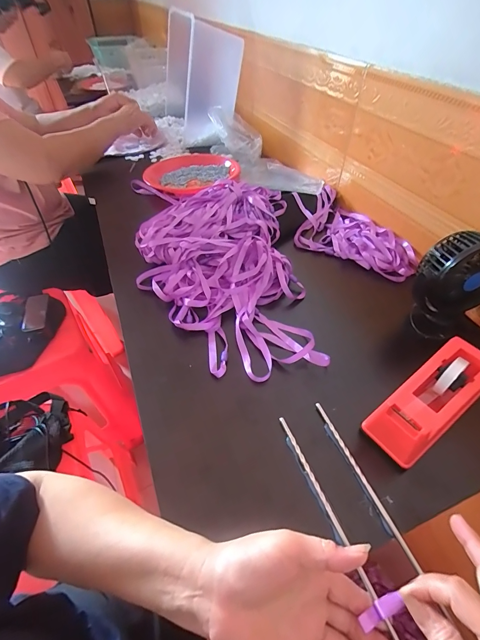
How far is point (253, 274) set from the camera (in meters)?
0.52

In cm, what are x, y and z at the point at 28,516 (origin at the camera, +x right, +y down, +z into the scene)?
(-19.0, 17.6, 29.5)

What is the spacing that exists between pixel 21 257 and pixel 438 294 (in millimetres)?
1042

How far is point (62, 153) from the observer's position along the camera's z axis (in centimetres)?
89.6

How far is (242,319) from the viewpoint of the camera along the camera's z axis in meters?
0.47

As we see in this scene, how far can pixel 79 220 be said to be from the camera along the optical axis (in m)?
1.12

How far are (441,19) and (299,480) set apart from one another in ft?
5.72

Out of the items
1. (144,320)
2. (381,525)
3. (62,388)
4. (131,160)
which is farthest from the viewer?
(131,160)

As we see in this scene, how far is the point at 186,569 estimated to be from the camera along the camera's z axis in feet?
0.83

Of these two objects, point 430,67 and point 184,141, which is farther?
point 430,67

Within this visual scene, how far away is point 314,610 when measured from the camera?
0.26m

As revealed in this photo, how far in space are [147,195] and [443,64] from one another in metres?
1.49

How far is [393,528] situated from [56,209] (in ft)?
3.75

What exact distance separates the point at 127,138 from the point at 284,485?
43.30 inches

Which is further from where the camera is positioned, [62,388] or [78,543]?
[62,388]

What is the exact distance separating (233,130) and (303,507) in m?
0.92

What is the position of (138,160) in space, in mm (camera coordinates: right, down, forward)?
(-313, -493, 1013)

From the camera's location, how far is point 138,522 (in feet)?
0.95

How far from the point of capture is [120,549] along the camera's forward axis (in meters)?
0.27

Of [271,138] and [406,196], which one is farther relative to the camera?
[271,138]

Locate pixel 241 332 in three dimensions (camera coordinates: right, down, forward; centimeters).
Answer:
(0.2, 1.8, 47.3)

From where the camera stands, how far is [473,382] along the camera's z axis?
0.34 m

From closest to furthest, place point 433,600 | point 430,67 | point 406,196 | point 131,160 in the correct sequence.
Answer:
1. point 433,600
2. point 406,196
3. point 131,160
4. point 430,67
